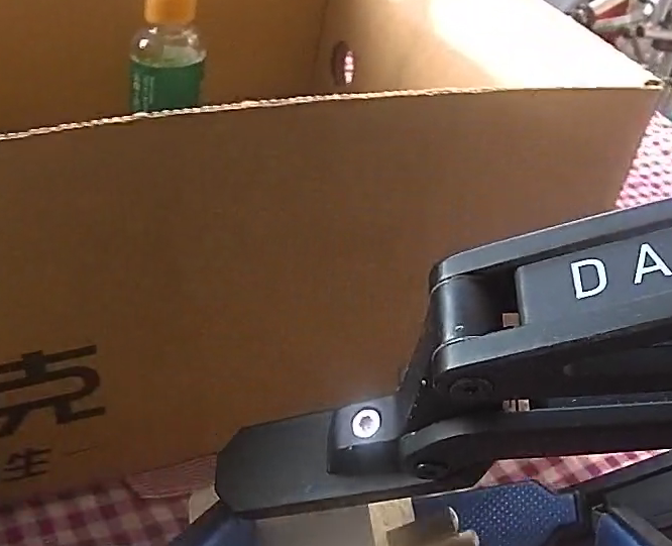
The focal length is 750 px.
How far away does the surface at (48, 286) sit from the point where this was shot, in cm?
14.8 cm
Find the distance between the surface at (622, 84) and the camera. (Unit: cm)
18.2 cm
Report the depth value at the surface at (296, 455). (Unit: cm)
13.0 cm
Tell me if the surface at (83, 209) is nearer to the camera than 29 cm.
Yep
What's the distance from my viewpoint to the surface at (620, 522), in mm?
116 mm
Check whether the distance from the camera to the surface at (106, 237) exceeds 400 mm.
Nope
